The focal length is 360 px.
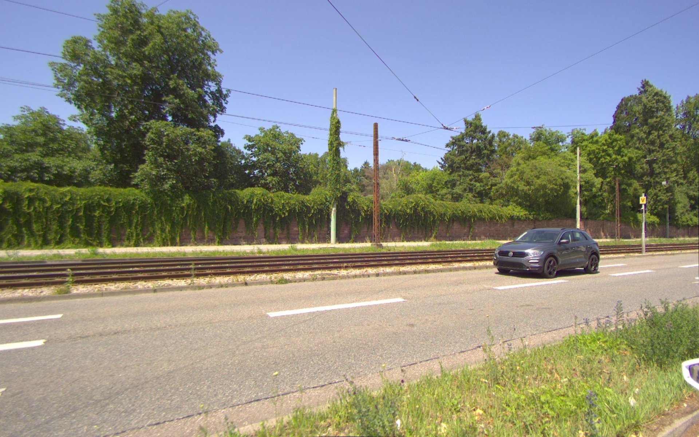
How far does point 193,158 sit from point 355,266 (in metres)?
13.2

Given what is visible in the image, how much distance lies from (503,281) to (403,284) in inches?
113

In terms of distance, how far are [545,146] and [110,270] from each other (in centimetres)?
6753

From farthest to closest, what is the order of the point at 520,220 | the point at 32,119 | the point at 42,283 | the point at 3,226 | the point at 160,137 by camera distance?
the point at 520,220 > the point at 32,119 > the point at 160,137 > the point at 3,226 > the point at 42,283

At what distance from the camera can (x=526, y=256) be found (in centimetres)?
1185

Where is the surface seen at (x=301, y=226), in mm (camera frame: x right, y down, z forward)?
(-3370, 335, 24039)

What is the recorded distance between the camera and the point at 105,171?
826 inches

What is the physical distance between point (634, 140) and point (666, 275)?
2269 inches

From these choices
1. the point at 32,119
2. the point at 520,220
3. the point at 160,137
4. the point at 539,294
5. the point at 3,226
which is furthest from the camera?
the point at 520,220

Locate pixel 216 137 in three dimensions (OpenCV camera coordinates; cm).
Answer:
(-938, -557, 2468)

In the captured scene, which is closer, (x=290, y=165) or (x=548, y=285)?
(x=548, y=285)

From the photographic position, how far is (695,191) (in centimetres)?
6385

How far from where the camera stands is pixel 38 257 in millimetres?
12751

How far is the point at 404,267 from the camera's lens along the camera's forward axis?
12.8 m

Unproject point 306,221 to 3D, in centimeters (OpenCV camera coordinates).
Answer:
(-307, 5, 2416)

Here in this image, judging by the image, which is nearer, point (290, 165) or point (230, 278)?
point (230, 278)

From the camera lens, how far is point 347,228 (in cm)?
2593

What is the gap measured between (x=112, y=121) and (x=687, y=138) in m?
89.1

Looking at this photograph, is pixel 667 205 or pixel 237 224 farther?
pixel 667 205

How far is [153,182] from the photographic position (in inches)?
759

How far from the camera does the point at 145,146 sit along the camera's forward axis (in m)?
21.4

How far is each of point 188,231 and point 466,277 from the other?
53.0 ft

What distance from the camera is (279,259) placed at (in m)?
14.7
